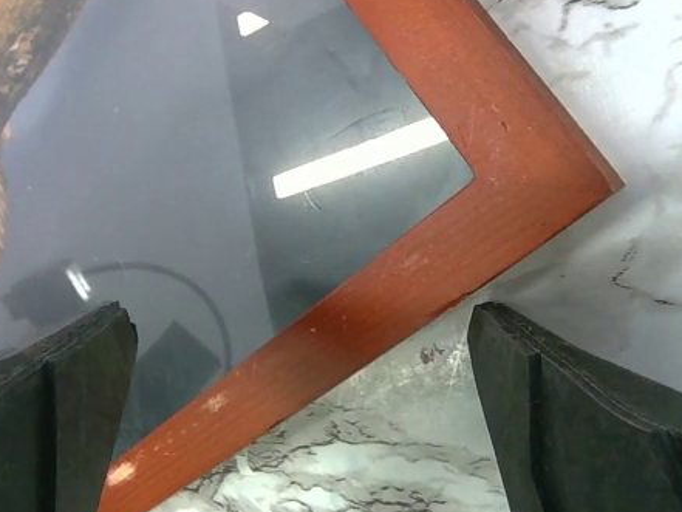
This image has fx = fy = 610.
Estimate the depth separation of point (x=62, y=127) relative to point (x=385, y=443).
about 34 millimeters
How far does point (x=327, y=16) lie from the point of view of this shot?
about 156 millimeters
Depth-wise, point (x=342, y=30) or point (x=93, y=339): which comes first?
point (x=93, y=339)
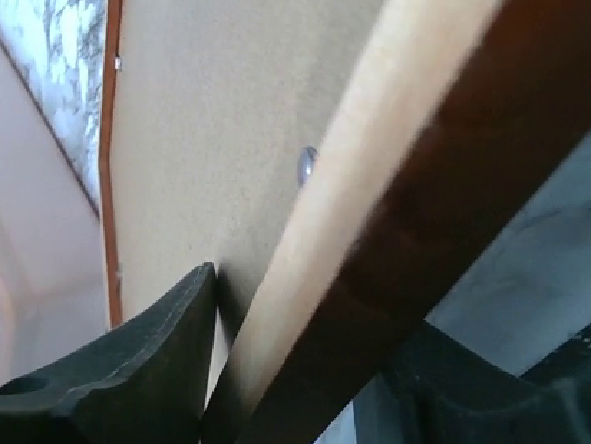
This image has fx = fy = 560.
Estimate the depth separation of point (x=561, y=272) relative to point (x=416, y=359).
about 139 millimeters
How far does point (x=504, y=174) lie from the point of view of this shot?
about 60 millimeters
Depth-wise, point (x=211, y=204) or point (x=443, y=181): which comes first?
point (x=443, y=181)
